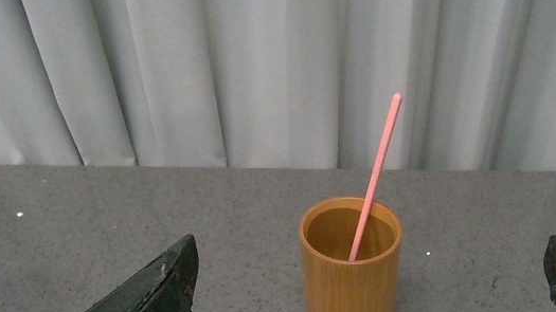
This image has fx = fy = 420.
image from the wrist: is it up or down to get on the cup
down
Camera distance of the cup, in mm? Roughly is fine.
323
